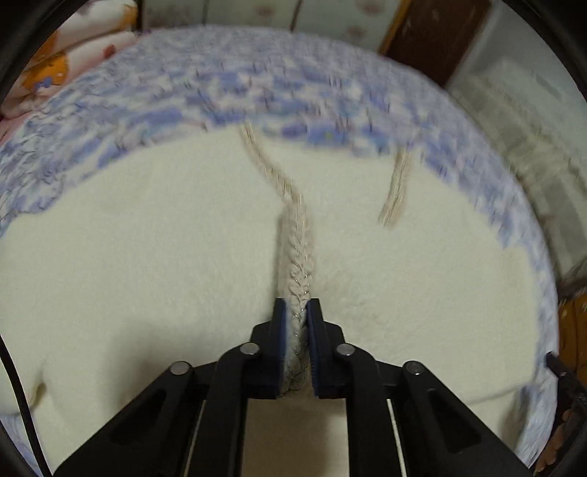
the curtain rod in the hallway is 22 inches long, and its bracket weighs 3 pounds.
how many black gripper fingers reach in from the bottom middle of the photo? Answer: two fingers
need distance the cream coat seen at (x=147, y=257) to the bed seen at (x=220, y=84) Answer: 315 mm
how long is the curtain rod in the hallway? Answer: 22 inches
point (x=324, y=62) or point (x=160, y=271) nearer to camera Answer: point (x=160, y=271)
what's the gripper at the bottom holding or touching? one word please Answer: clothing
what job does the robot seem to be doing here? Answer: it looks like it's folding or straightening a cream garment.
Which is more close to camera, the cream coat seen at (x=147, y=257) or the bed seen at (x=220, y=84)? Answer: the cream coat
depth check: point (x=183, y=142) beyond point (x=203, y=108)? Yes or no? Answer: no
